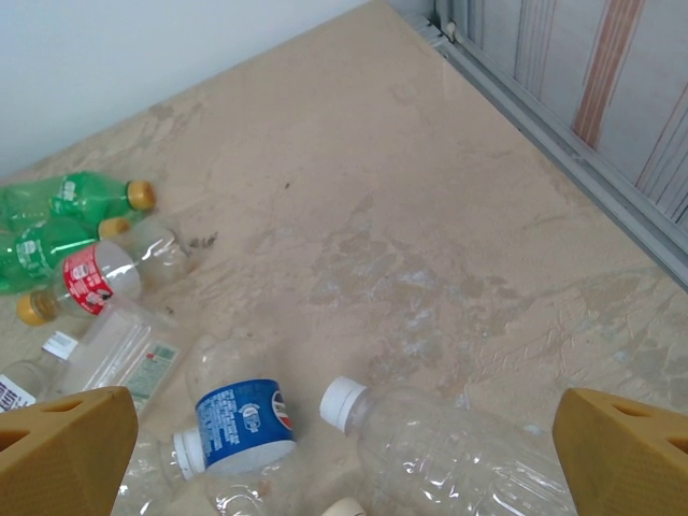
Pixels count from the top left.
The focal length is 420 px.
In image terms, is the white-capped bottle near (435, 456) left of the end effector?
nope

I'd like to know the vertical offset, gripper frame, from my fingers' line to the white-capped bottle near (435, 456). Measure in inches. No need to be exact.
down by 5 inches

